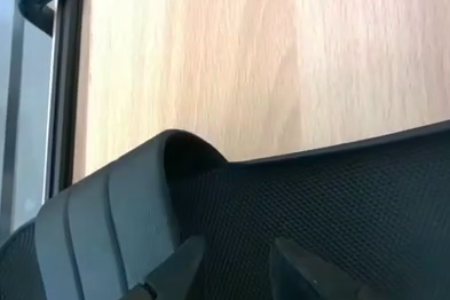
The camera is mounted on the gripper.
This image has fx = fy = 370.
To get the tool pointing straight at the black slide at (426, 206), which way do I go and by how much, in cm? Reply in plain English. Needs 6.7 cm right and 0.5 cm up to point at the black slide at (426, 206).
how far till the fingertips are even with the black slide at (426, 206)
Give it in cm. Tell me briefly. Roughly 2.3 cm ahead of the tips.
